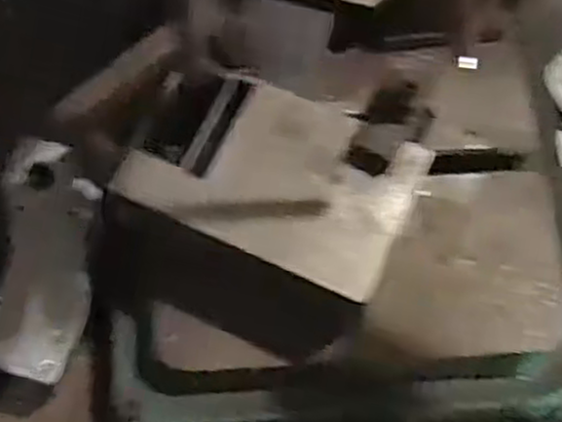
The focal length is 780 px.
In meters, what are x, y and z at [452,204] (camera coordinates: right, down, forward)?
(0.127, -0.005, 0.583)

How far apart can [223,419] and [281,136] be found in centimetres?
21.7

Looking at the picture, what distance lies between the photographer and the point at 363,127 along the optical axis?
52.0 centimetres

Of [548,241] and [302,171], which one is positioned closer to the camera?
[302,171]

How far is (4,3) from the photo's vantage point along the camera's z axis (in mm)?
713

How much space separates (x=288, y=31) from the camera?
0.614m

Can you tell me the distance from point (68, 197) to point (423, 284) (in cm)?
27.1

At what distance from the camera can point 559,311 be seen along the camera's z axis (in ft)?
1.855

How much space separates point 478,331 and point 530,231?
0.084 m

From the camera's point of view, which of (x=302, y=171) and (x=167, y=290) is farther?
(x=167, y=290)

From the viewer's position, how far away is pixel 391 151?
0.514m

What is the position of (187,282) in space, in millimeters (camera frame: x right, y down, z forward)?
(-71, 54, 584)

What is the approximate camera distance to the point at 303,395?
0.586 m

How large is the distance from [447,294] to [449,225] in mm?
50

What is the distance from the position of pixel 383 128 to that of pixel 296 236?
94 mm

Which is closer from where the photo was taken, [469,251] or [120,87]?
[120,87]

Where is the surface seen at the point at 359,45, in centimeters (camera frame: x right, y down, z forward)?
(6.2, -13.1, 62.2)

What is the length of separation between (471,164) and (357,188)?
0.516 feet

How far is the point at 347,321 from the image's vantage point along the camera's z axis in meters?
0.577

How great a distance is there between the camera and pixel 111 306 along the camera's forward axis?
0.582m

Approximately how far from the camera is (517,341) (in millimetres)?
567
